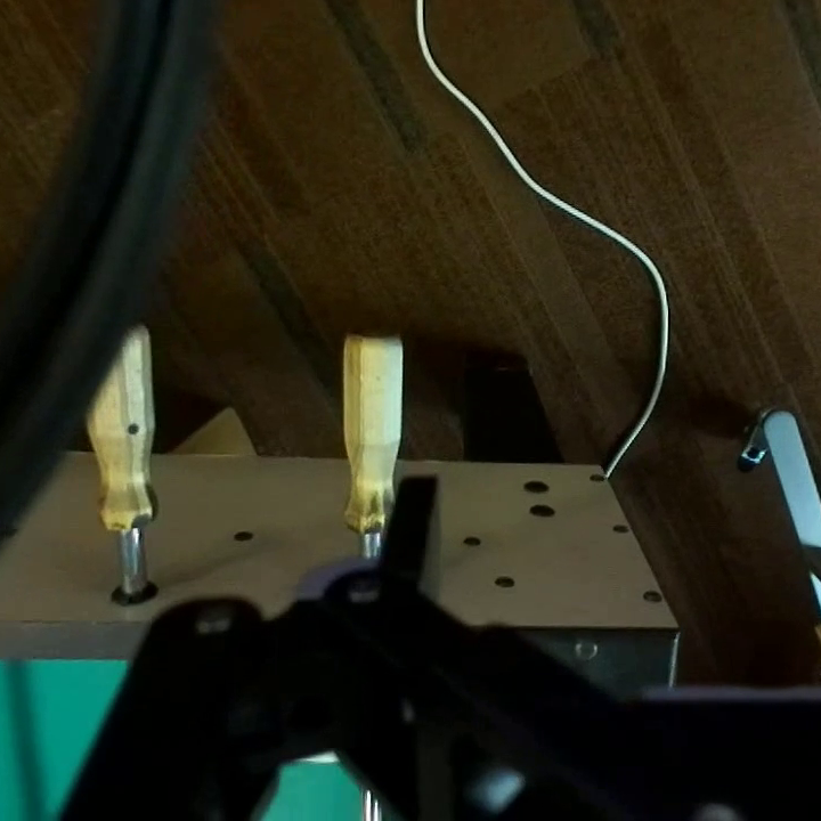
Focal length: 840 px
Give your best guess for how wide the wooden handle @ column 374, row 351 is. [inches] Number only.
1.3
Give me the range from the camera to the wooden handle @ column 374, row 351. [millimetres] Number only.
489
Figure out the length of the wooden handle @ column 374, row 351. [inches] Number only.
4.7
